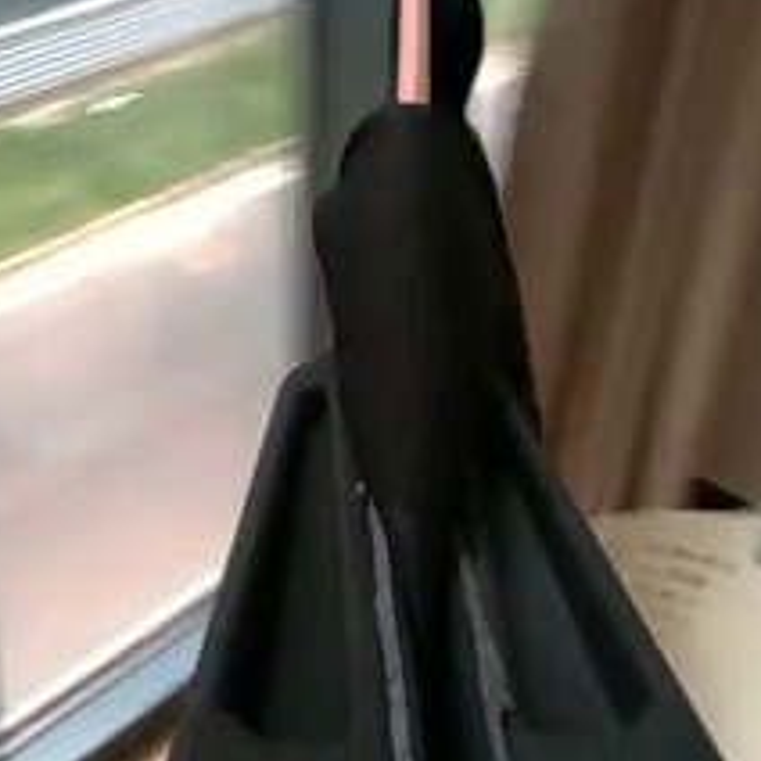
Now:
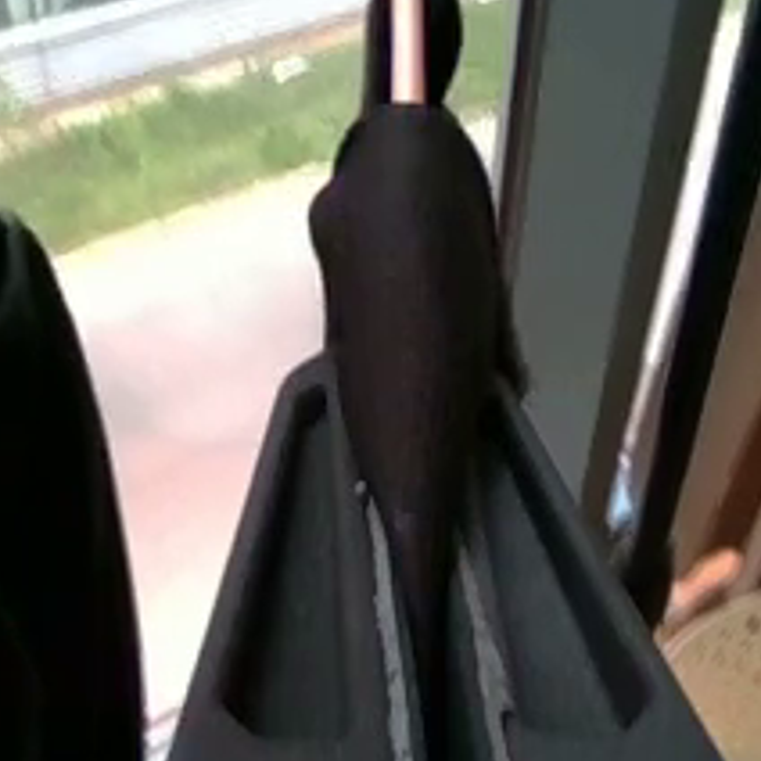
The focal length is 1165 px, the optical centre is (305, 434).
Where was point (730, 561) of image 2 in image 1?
hidden
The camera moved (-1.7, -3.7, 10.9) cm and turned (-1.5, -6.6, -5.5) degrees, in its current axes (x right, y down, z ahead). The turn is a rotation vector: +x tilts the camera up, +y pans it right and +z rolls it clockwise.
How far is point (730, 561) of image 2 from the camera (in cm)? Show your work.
Same point in image 1: hidden, so can't triangulate
Depth by eye ≈ 132.5 cm
